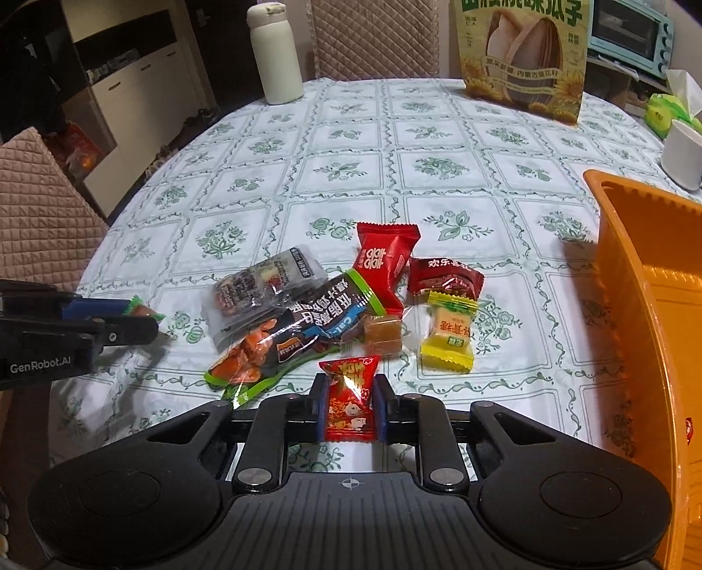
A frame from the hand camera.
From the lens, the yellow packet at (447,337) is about 0.177 meters away.
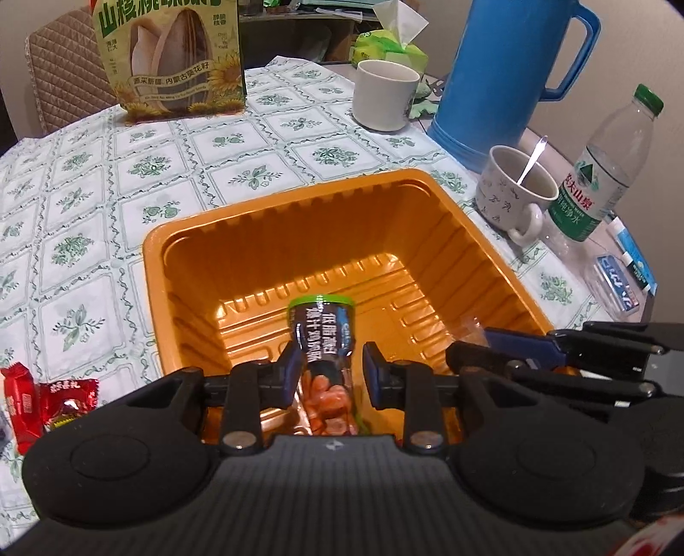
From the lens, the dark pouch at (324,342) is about 0.194 meters away.
